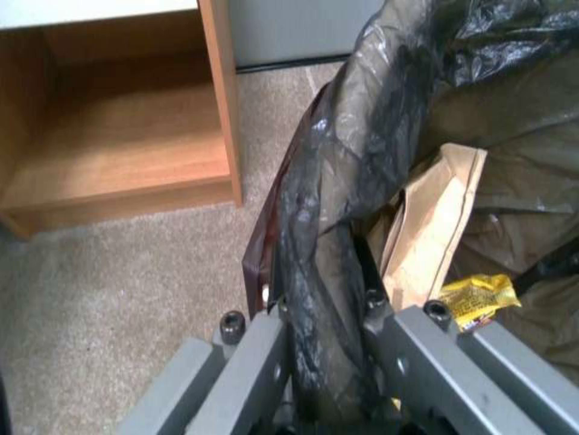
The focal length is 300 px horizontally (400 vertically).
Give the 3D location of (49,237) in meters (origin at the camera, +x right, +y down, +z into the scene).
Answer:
(-0.432, 0.023, 0.529)

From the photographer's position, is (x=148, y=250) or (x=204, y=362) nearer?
(x=204, y=362)

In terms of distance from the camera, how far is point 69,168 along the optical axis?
1.667 ft

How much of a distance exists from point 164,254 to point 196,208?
3.35 inches

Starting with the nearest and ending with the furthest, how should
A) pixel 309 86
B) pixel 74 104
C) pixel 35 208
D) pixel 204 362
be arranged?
pixel 204 362
pixel 35 208
pixel 74 104
pixel 309 86

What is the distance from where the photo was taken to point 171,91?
0.598 metres

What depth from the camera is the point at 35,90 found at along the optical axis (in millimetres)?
564

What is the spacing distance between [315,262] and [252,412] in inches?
1.51

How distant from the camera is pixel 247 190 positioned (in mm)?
575

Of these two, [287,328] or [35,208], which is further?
[35,208]

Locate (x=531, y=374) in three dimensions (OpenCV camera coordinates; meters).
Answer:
(0.060, 0.029, 0.073)

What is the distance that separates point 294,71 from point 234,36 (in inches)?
6.09

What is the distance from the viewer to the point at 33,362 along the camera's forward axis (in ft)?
1.425

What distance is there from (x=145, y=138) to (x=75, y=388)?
318mm

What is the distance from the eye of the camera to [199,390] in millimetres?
80

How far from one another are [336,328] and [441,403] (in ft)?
0.103

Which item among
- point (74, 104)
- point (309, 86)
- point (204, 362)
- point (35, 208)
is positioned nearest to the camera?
point (204, 362)

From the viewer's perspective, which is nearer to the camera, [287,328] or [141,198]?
[287,328]

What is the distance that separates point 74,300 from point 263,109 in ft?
1.498

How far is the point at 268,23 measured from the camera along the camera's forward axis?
67.3cm

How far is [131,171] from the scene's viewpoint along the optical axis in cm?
50.4

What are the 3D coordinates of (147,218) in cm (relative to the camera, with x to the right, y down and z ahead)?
(-26.2, -0.3, 54.7)

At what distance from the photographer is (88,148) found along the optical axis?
0.530 meters
